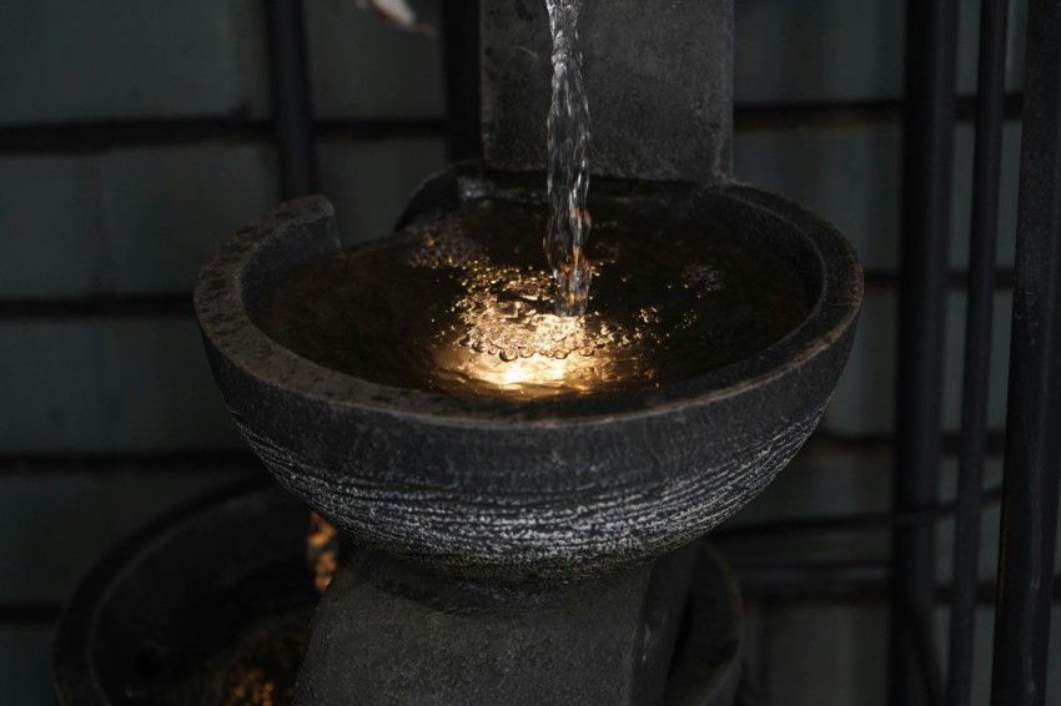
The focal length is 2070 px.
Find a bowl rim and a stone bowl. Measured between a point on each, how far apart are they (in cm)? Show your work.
Bowl rim: at (513, 412), depth ≈ 83.6 cm
Stone bowl: at (529, 450), depth ≈ 83.1 cm
Difference in the image plane ≈ 1.7 cm
Depth difference = 83.6 - 83.1 = 0.5 cm
Total distance = sqrt(difference in the image plane^2 + depth difference^2) = sqrt(1.7^2 + 0.5^2) = 1.8 cm
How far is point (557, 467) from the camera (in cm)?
83.3
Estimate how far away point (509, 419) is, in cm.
83.0
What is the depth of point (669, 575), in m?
1.04
